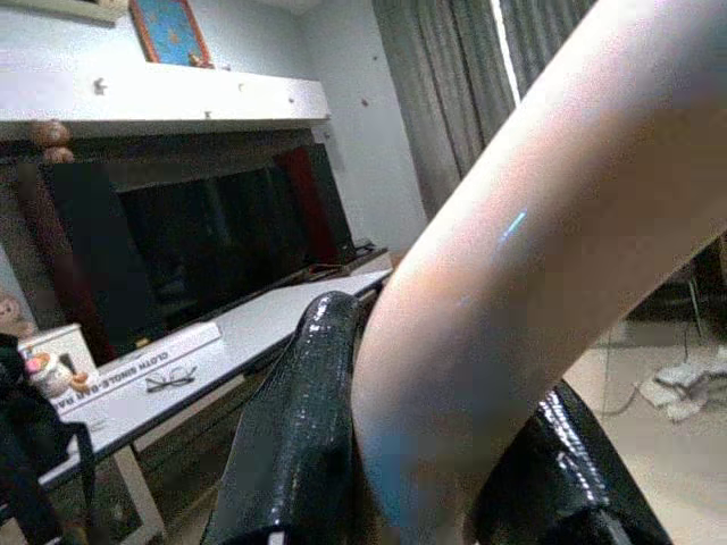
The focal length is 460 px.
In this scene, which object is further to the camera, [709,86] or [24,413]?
[24,413]

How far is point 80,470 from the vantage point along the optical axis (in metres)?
0.821

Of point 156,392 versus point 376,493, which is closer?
point 376,493

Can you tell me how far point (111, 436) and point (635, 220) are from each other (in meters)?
1.091

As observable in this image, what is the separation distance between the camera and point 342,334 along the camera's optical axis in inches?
2.96

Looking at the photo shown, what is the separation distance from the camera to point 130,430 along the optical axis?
94.0cm

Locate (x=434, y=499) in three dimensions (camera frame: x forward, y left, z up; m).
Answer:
(0.060, -0.009, -0.030)

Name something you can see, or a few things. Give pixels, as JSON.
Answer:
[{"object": "dustpan handle", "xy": [511, 260]}]

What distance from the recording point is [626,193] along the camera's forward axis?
5.9 cm

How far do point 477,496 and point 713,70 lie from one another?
60 millimetres

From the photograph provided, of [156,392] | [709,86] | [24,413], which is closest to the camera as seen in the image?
[709,86]

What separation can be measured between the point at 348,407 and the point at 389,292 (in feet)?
0.055

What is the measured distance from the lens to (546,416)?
0.062 meters

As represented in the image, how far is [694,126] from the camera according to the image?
0.055 metres

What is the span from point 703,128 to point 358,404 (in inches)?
2.15

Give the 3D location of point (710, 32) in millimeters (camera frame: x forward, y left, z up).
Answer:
(53, -40, 27)

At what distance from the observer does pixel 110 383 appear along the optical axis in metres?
1.154

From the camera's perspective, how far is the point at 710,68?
53mm
